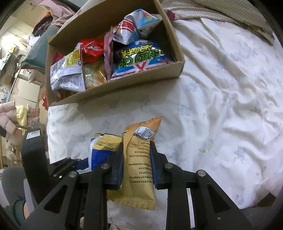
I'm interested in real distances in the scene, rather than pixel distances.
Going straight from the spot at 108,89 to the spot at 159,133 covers 122 millimetres.
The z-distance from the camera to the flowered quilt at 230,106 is 127 millimetres.
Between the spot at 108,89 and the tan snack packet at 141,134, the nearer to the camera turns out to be the tan snack packet at 141,134.
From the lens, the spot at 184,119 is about 163 millimetres away.
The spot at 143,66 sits 155 millimetres from the camera.
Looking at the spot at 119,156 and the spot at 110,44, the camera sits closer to the spot at 119,156.
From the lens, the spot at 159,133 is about 177 millimetres away.
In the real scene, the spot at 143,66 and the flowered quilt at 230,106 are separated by 155 millimetres, point to point.
